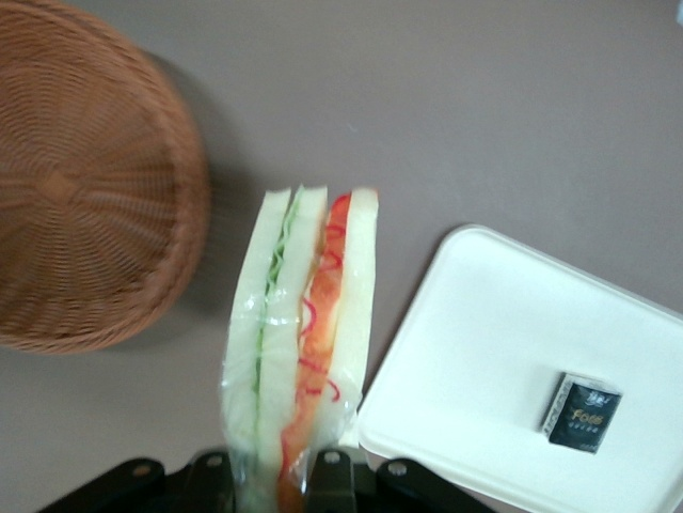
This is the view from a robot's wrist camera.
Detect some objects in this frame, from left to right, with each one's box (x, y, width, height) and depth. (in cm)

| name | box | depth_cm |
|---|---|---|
| brown wicker basket | [0, 0, 209, 354] | 38.1 |
| white plastic tray | [359, 227, 324, 286] | 44.0 |
| small black box | [542, 374, 79, 79] | 41.6 |

